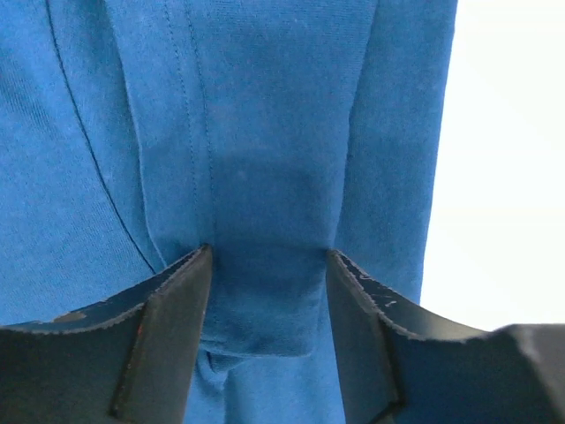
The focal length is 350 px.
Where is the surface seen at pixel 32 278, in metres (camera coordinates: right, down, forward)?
(-0.101, 0.026, 0.138)

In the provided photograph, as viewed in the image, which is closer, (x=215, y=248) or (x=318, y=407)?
(x=215, y=248)

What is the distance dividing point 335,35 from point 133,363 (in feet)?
0.390

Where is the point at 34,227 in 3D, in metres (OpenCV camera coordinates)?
(-0.095, 0.005, 0.132)

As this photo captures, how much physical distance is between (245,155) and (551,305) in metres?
0.200

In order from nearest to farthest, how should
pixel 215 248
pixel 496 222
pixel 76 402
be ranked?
1. pixel 76 402
2. pixel 215 248
3. pixel 496 222

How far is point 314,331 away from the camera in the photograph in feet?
0.540

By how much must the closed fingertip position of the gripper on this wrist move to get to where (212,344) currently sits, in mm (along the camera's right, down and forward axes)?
(-26, 42, 8)

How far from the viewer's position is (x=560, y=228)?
180 millimetres

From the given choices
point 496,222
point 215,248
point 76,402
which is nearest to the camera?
point 76,402

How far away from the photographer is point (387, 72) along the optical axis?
0.437ft

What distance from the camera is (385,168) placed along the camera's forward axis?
14.6 cm

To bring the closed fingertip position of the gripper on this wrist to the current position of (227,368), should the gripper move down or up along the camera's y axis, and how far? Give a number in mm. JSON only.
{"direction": "down", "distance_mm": 57}

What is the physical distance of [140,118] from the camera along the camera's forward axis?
0.400 ft

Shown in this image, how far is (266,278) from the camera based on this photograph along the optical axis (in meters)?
0.153

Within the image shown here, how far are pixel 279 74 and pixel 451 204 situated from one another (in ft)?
0.336

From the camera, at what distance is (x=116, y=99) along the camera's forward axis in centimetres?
12.3

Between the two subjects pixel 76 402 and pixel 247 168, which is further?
pixel 247 168

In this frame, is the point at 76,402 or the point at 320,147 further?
the point at 320,147

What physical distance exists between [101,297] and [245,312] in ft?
0.205

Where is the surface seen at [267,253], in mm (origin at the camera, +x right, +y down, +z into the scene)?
(-6, 17, 149)

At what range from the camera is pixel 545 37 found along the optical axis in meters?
0.141

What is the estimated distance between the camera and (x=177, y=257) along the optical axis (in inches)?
5.59

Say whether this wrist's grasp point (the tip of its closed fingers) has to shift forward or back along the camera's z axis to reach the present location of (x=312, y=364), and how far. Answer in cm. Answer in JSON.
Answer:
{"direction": "forward", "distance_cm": 3.2}

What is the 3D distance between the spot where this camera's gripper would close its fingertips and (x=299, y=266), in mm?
15

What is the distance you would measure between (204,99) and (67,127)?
50 millimetres

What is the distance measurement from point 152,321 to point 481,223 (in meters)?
0.160
